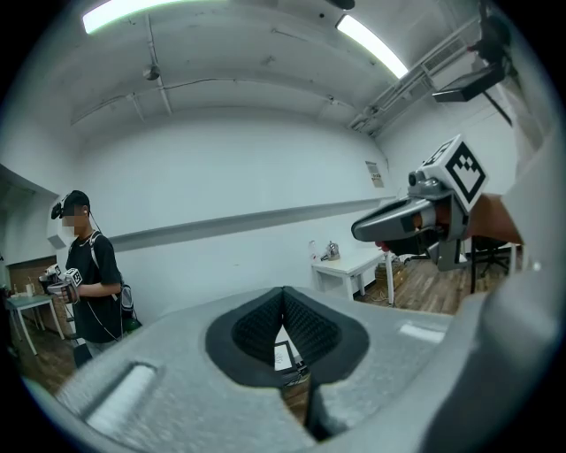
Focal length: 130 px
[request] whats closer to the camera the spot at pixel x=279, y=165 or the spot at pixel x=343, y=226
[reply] the spot at pixel x=279, y=165
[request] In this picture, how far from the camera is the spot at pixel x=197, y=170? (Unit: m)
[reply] 1.22 metres
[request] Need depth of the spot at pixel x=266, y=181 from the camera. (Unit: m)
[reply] 1.44 metres
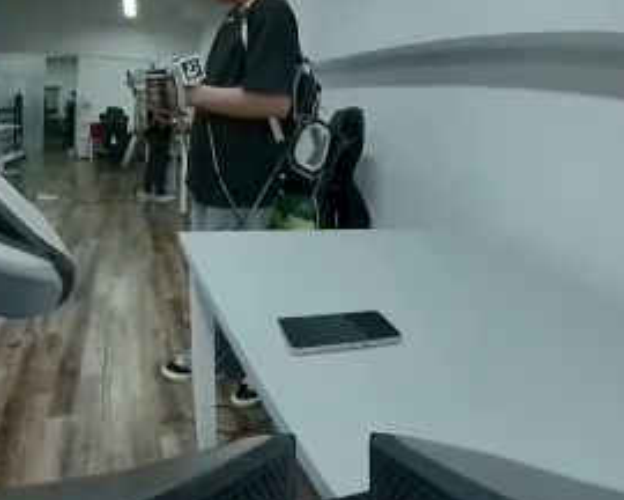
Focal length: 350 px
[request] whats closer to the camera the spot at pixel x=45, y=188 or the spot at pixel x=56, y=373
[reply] the spot at pixel x=56, y=373
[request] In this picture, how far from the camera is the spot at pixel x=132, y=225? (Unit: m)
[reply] 3.22 metres
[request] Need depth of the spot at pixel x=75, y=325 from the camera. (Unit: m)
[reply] 1.60 metres
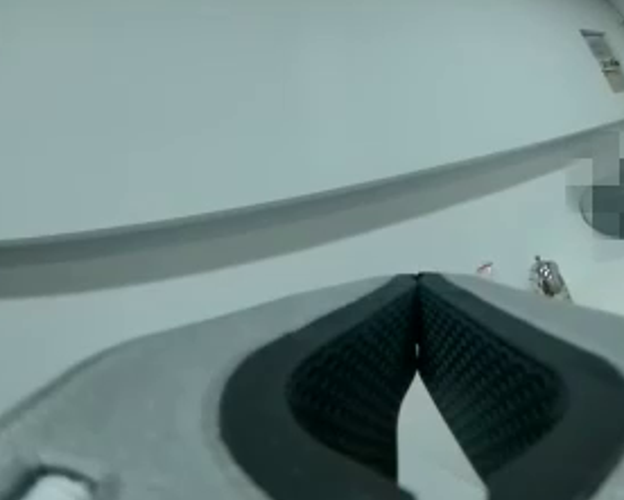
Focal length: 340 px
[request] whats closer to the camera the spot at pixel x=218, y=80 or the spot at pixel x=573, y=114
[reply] the spot at pixel x=218, y=80
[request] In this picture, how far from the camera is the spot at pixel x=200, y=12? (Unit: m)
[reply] 1.04 metres
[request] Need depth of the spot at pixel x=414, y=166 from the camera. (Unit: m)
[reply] 1.14 metres
